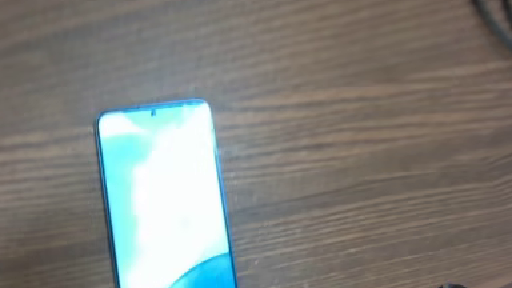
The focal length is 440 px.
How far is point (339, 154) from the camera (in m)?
0.31
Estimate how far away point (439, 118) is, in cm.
33.0
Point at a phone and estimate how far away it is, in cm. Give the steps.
Pixel: (160, 168)
Opposite edges: (110, 239), (227, 222)
Size in the image = sqrt((227 - 110)**2 + (239 - 222)**2) = 118 px
Actual size ~ 7.6 cm
Distance from the camera = focal length * actual size / size in the image = 440 * 7.6 / 118 = 28.3 cm
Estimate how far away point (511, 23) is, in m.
0.35
